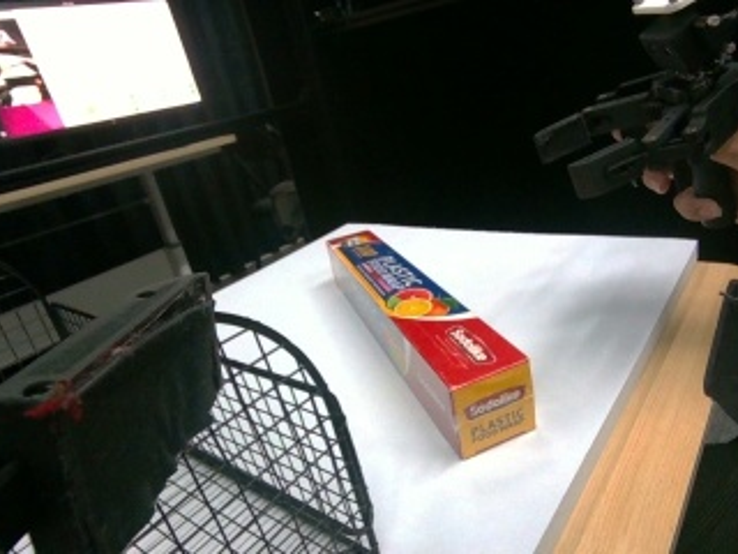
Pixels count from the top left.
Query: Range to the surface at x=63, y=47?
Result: 163 cm
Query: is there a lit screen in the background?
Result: Yes, a lit screen is in the background.
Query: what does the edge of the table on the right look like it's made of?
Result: light-coloured wood
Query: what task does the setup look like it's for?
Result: picking up a boxed item
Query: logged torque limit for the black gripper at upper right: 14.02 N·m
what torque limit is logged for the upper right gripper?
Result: The logged torque limit is 14.02 N·m.
